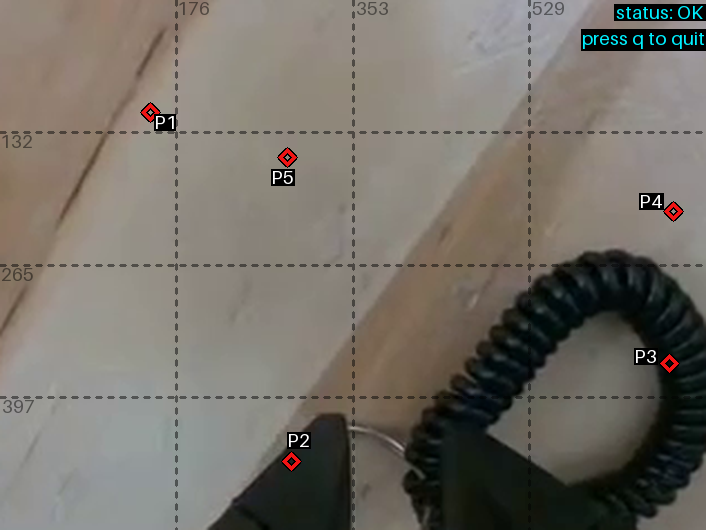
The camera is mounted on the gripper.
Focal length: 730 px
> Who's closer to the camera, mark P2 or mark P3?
mark P2
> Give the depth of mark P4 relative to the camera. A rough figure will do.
12 centimetres
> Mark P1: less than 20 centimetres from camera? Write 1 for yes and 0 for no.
1
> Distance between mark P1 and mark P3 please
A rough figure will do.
9 centimetres
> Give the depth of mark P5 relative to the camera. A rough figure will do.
11 centimetres
